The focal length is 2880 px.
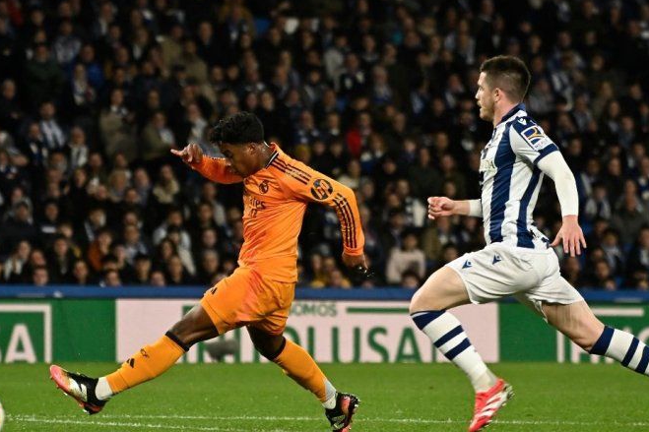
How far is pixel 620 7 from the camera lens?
162 ft

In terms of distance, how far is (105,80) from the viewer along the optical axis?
39.7 meters

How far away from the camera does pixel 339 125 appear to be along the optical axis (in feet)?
134

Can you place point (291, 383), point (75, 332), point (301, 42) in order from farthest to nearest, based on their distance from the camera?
point (301, 42), point (75, 332), point (291, 383)

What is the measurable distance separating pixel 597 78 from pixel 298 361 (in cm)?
3018

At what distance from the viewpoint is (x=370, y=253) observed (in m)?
38.3

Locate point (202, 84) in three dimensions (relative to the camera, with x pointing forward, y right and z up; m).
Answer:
(40.82, -1.73, 1.87)

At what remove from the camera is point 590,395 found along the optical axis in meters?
25.4

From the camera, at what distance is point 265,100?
129ft

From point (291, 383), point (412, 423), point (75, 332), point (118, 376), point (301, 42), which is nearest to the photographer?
point (118, 376)

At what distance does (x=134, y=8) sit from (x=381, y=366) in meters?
9.27

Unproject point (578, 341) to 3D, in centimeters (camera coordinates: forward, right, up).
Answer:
(1615, 142, -71)

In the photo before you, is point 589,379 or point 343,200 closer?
point 343,200

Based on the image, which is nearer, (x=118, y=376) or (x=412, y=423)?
(x=118, y=376)

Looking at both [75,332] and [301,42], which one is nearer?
[75,332]

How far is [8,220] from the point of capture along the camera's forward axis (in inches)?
1398

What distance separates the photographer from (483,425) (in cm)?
1576

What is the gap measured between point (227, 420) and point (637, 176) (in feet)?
81.0

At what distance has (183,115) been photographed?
38.9 metres

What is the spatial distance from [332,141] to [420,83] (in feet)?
13.8

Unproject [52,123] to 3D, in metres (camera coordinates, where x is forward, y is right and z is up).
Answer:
(37.73, -3.56, 1.21)

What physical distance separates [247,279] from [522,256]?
1624 mm

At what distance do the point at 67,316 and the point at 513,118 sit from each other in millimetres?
18655
